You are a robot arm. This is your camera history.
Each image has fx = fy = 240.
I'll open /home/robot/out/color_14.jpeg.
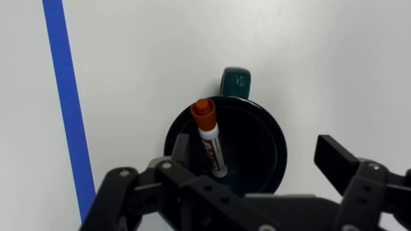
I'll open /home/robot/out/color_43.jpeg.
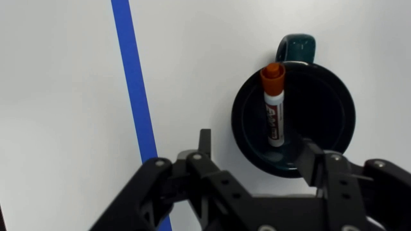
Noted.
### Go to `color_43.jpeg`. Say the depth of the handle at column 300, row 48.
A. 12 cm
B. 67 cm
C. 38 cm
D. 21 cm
D.

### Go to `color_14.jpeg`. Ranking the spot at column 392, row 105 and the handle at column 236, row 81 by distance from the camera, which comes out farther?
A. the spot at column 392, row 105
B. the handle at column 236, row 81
A.

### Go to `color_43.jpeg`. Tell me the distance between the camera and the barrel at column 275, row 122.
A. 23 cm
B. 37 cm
A.

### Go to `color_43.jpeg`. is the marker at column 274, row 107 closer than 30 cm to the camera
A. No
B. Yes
B.

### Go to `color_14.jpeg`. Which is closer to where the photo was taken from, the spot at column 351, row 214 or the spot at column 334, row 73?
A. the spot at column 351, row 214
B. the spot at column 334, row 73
A.

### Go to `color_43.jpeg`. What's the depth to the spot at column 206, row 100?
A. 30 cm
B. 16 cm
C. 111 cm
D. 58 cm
A.

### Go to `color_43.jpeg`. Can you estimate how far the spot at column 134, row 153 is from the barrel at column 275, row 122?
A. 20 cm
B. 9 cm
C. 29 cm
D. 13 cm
A.

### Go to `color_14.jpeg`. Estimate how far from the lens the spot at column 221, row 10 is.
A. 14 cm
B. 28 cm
B.

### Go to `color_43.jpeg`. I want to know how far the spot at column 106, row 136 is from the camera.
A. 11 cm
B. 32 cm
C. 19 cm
B.

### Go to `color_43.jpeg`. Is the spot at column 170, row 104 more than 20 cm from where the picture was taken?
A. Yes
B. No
A.

